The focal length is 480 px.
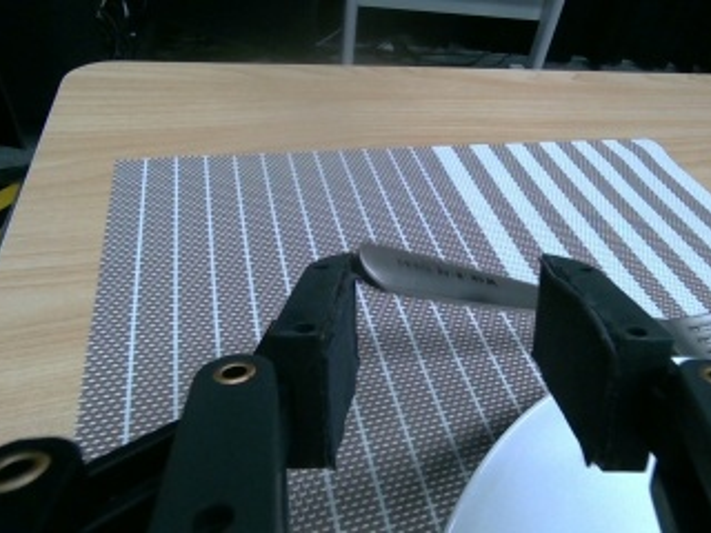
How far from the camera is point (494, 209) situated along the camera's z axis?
224mm

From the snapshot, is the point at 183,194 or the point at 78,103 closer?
the point at 183,194

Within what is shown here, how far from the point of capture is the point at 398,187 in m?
0.230

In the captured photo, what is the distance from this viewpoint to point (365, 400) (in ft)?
0.494

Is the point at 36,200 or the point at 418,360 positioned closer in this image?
the point at 418,360

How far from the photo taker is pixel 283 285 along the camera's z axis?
0.595ft

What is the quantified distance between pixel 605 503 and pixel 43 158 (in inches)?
9.92

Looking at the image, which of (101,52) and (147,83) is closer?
(147,83)

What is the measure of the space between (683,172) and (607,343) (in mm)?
259

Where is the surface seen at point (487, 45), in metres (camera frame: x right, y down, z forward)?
(0.562, -0.937, 1.991)

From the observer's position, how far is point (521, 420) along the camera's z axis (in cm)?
12.7

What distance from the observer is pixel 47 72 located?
3.626 ft

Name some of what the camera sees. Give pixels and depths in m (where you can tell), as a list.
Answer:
- silver fork (452, 287)
- striped placemat (263, 223): 0.204 m

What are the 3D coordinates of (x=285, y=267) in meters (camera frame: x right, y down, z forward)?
(-0.026, 0.000, 0.187)

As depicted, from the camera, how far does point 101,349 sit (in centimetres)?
15.7

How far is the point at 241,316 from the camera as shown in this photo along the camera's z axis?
0.558ft

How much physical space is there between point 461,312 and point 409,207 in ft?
0.205

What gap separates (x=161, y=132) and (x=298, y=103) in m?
0.076
